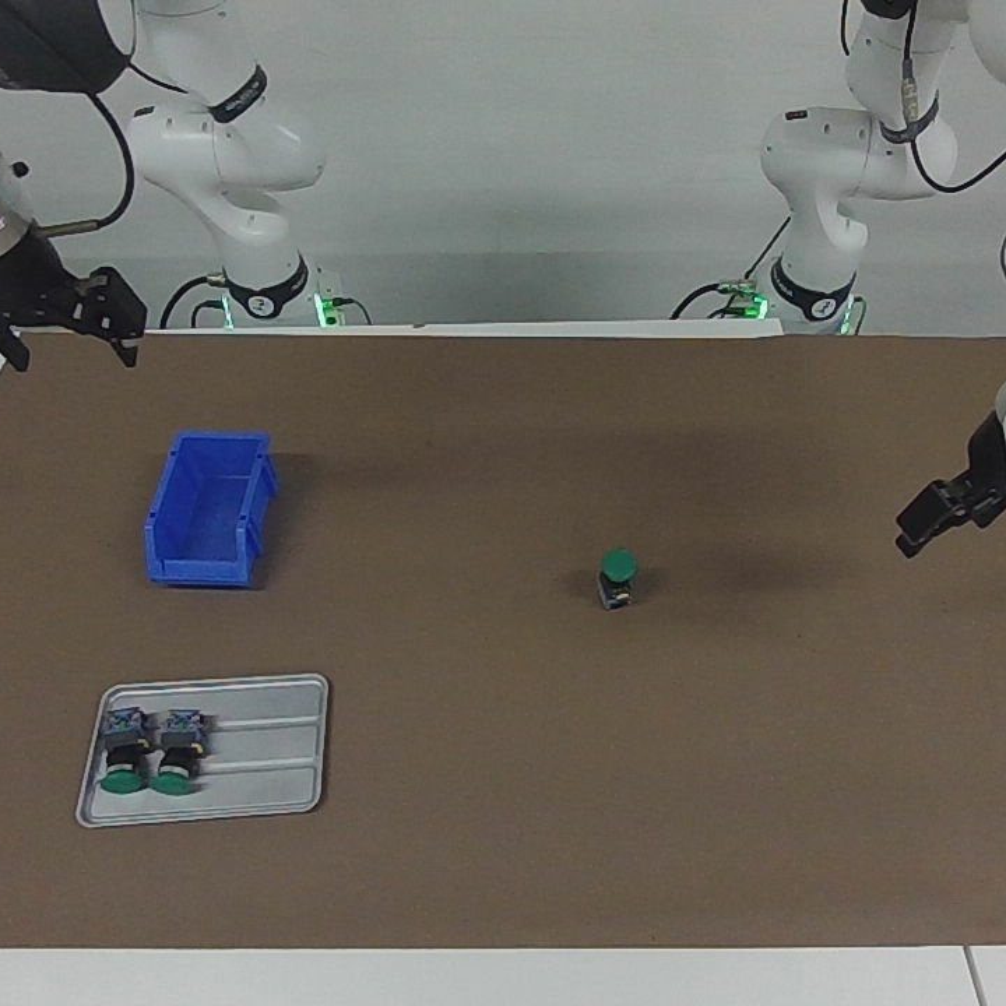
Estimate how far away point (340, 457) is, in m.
1.11
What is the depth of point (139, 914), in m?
0.79
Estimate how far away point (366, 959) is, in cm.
77.4
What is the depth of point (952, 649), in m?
0.96
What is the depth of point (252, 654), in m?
0.95
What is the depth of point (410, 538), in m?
1.04
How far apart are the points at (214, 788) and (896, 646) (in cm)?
74.1
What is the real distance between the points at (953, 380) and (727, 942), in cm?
81.8
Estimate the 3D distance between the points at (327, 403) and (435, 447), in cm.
16.9
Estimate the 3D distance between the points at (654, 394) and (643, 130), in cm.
75.0
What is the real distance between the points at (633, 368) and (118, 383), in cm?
71.0
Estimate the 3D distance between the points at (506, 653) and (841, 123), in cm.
79.4
